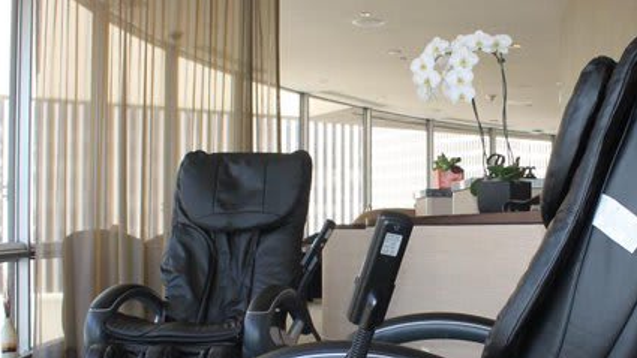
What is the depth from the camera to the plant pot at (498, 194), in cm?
278.1
